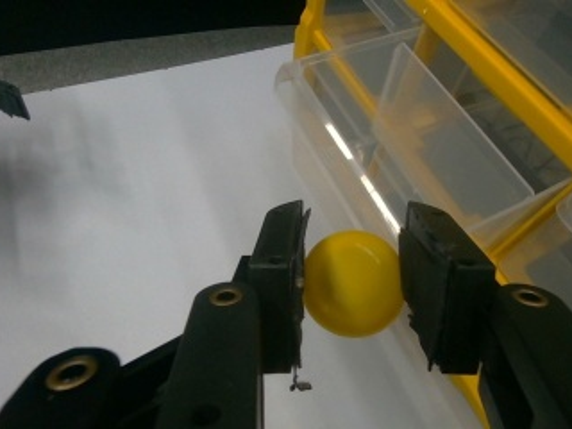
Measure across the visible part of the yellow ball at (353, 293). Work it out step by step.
Actual size ~ 2.4 cm
Edges: (353, 231), (353, 336)
Size in the image = 336 - 231 = 105 px
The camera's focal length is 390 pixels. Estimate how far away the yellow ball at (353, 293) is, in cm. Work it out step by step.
Distance from the camera = focal length * actual size / size in the image = 390 * 2.4 / 105 = 8.9 cm
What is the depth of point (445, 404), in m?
0.30
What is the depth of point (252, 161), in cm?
40.8
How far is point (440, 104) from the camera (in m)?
0.21
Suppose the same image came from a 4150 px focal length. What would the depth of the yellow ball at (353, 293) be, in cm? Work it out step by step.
Distance from the camera = focal length * actual size / size in the image = 4150 * 2.4 / 105 = 94.9 cm
